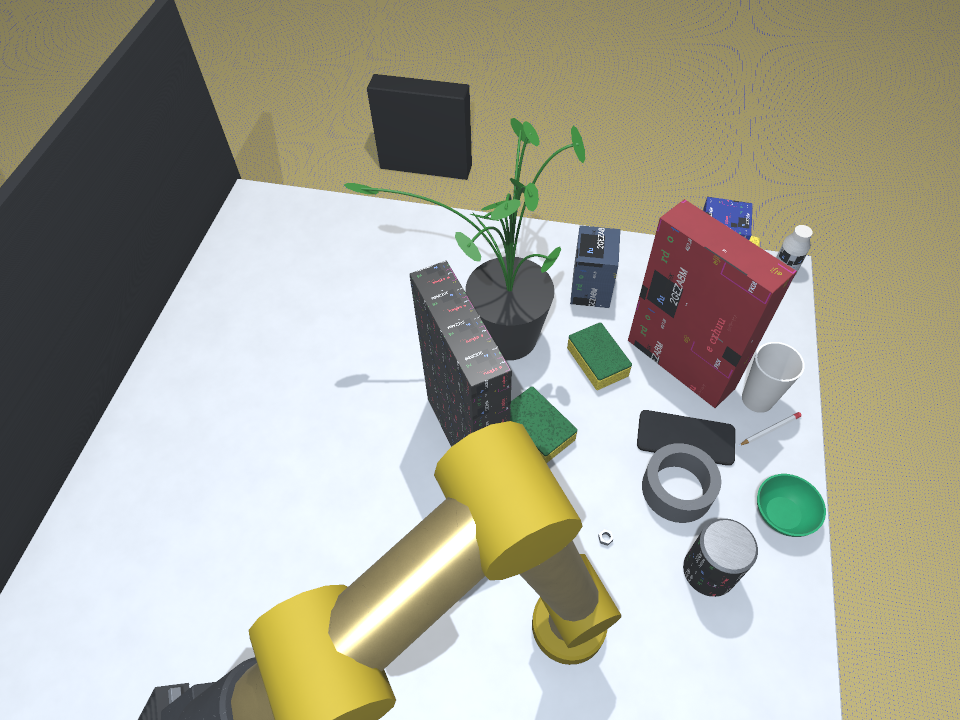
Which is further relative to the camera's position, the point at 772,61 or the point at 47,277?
the point at 772,61

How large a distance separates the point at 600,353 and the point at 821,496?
15.42 inches

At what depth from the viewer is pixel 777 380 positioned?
3.524 ft

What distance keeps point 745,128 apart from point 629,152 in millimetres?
481

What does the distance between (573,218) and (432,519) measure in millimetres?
2159

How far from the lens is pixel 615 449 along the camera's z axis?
113.8 cm

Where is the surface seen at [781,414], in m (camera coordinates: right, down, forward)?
(0.488, 0.088, 1.169)

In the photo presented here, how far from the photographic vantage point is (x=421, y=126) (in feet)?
8.178

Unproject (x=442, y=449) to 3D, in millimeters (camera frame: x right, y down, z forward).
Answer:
(-59, 142, 1143)

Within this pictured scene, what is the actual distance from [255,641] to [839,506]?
1826 millimetres

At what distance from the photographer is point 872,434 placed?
2.041m

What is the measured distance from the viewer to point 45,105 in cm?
294.5

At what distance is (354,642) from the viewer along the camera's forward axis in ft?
1.539

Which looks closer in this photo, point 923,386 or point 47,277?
point 47,277

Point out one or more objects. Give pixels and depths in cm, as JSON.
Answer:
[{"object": "bottle", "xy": [795, 247], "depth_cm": 127.2}]

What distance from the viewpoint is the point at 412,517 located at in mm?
1080

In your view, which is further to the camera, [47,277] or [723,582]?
[47,277]

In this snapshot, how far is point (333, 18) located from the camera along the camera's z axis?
3.267m
